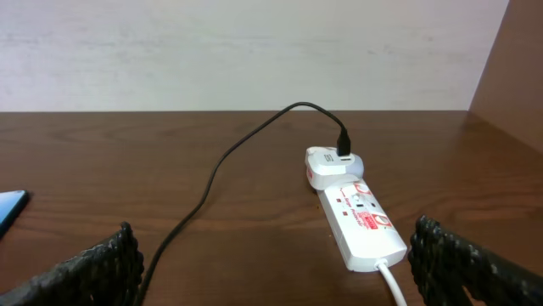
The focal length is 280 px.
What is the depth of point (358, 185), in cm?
36.4
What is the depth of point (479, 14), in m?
0.56
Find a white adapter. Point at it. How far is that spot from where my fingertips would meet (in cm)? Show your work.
Where the fingertips would meet: at (268, 253), depth ≈ 9.5 cm
White adapter: at (370, 242), depth ≈ 28.3 cm
Ahead = object depth - fingertip depth = 28.3 - 9.5 = 18.8 cm
Right of the fingertips ≈ 10.5 cm
Down from the fingertips ≈ 5.9 cm
Distance = sqrt(ahead^2 + right^2 + down^2) = sqrt(18.8^2 + 10.5^2 + 5.9^2) = 22.3 cm
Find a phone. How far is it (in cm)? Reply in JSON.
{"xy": [13, 199], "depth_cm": 33.9}
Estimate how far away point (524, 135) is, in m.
0.52
